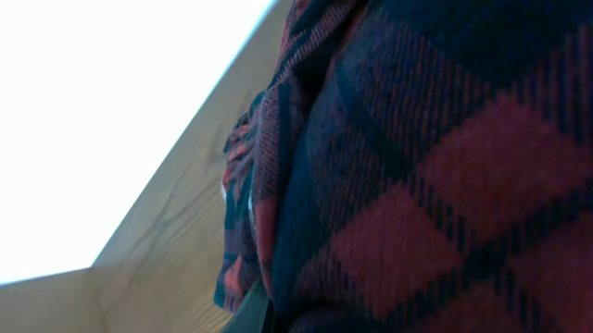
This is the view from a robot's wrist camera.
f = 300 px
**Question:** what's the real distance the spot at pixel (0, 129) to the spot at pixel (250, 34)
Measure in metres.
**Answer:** Roughly 0.381 m

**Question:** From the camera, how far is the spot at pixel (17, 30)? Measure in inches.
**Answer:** Roughly 13.3 in

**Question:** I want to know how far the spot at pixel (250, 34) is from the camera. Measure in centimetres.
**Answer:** Roughly 50.2 cm

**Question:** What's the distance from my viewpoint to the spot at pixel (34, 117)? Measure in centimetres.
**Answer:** Roughly 41.8 cm

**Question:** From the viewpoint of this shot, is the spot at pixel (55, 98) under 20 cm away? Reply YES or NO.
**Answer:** NO

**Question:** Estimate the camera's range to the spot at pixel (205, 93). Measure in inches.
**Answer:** Roughly 21.7 in

